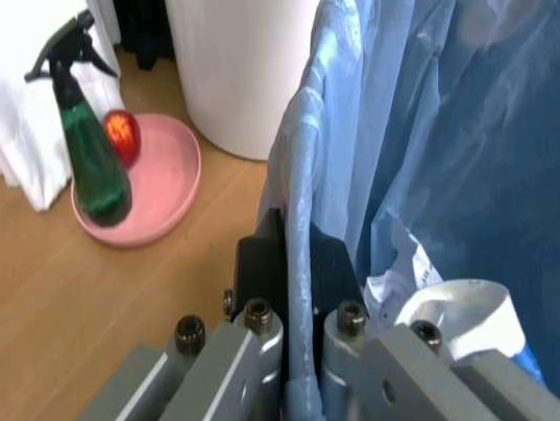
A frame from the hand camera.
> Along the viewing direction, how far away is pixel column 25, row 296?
45.7 centimetres
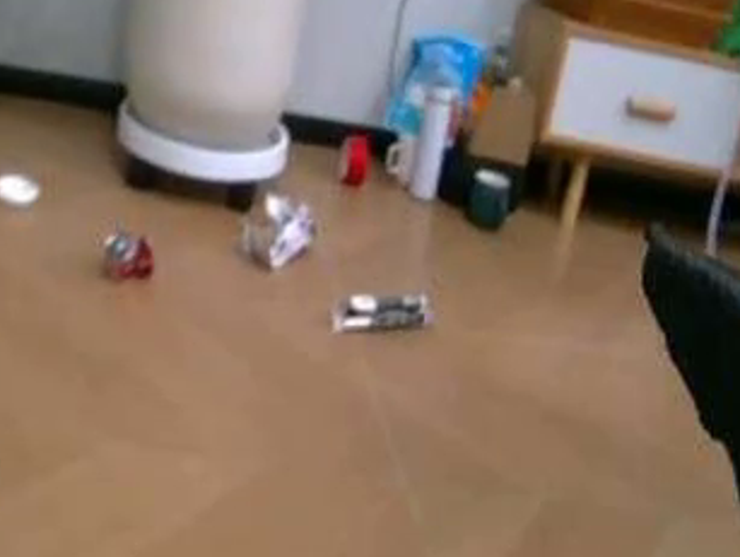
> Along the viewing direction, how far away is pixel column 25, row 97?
193.9 centimetres
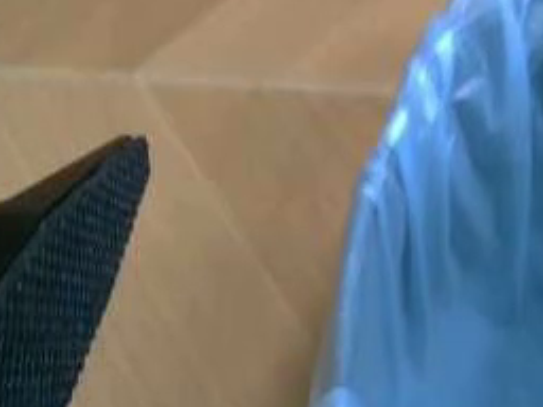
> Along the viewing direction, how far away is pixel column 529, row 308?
33.8 centimetres
